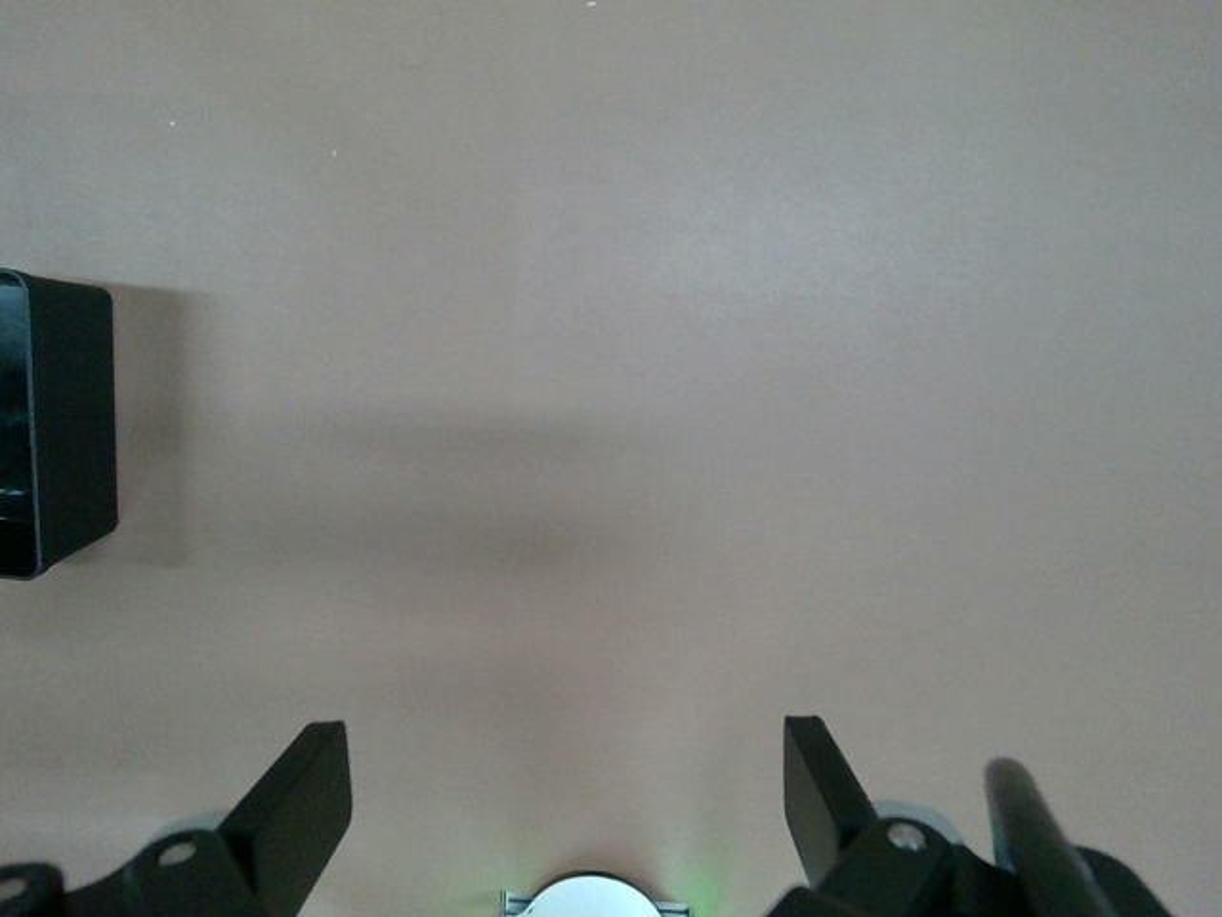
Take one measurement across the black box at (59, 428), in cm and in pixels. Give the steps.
True size ~ 22.3 cm
Endpoints: (59, 281), (59, 560)
Size in pixels = 560 - 281 = 279 px
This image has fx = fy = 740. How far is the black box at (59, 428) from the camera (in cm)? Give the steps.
Distance from the camera = focal length * true size / size in pixels = 740 * 22.3 / 279 = 59.1 cm
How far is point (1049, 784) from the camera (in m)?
0.68
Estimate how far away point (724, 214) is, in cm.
60.4
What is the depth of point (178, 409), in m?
0.65
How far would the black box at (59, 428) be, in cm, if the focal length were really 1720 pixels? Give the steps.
Distance from the camera = focal length * true size / size in pixels = 1720 * 22.3 / 279 = 137.5 cm
